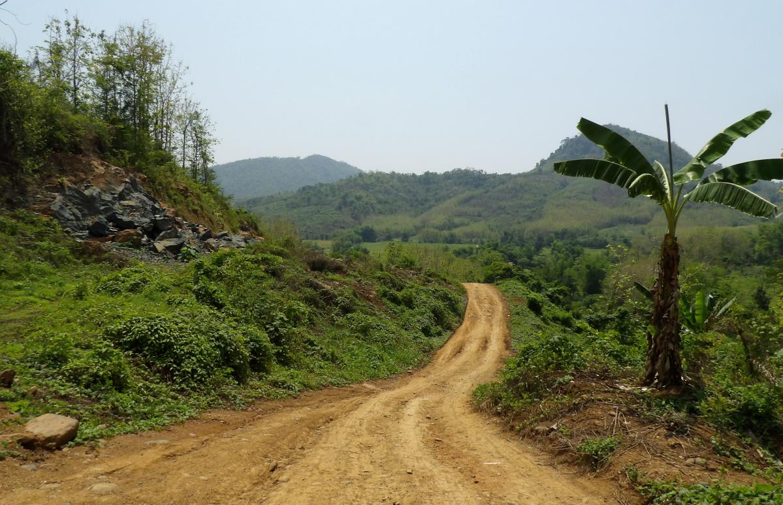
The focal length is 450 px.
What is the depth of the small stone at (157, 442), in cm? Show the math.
Edge pixels: (145, 442), (168, 441)
Real size ~ 37.1 cm
Size in pixels = sqrt((168 - 145)**2 + (442 - 441)**2) = 23 px
Distance from the camera = focal length * real size / size in pixels = 450 * 37.1 / 23 = 725.9 cm
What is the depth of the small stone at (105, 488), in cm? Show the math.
Edge pixels: (89, 489), (117, 487)
Real size ~ 34.4 cm
Size in pixels = sqrt((117 - 89)**2 + (489 - 487)**2) = 28 px
Distance from the camera = focal length * real size / size in pixels = 450 * 34.4 / 28 = 552.9 cm
